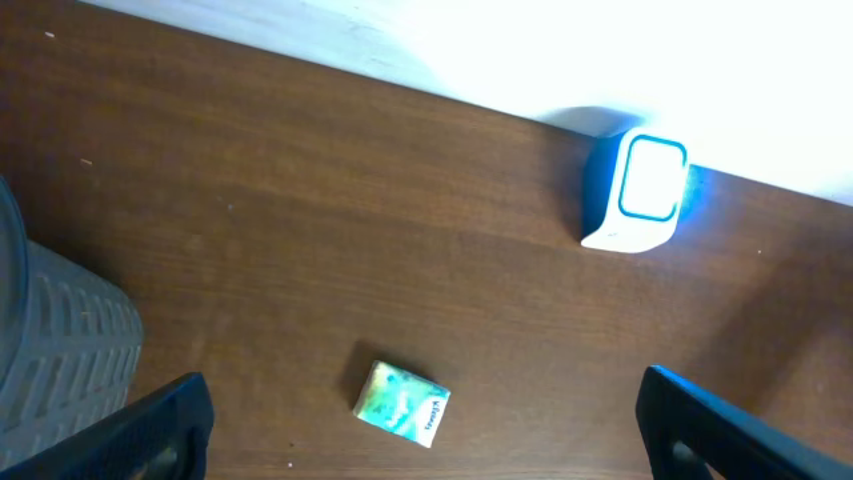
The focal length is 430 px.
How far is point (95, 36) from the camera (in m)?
0.41
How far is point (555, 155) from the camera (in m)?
0.52
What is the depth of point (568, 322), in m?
0.48
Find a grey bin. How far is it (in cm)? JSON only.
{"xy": [60, 348], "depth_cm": 20.9}
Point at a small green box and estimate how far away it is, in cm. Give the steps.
Location: (404, 403)
Endpoints: (364, 387), (441, 419)
Span in pixels = √((441 − 364)² + (419 − 387)²) = 83 px
Physical span ≈ 7.7 cm
Distance from the camera = focal length × physical span ÷ span in pixels = 430 × 7.7 ÷ 83 = 39.9 cm
